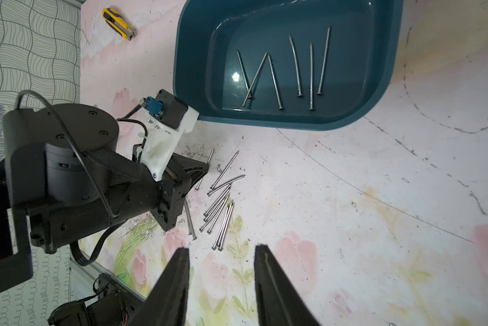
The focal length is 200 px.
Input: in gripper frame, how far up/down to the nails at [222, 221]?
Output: In gripper coordinates, the vertical correction needed to align with the nails at [222, 221] is 6.3 in down.
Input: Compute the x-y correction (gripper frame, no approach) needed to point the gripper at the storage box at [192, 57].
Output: It's 1.7 in to the left and 2.2 in up.
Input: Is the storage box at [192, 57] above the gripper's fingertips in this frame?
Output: Yes.
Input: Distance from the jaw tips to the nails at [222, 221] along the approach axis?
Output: Approx. 6.8 in.
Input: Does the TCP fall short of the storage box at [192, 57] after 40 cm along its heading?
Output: No
